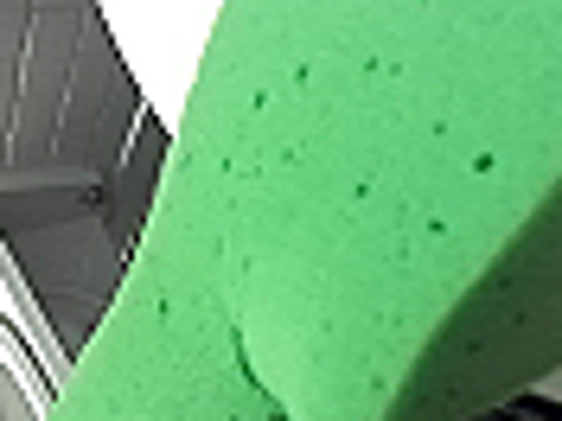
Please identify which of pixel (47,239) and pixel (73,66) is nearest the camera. pixel (73,66)
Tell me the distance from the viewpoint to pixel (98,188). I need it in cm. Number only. 103.6
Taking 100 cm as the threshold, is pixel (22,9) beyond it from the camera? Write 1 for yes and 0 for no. 0
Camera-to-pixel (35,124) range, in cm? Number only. 85.3
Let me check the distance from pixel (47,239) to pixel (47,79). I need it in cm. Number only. 34.5
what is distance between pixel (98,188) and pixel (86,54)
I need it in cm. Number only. 30.2
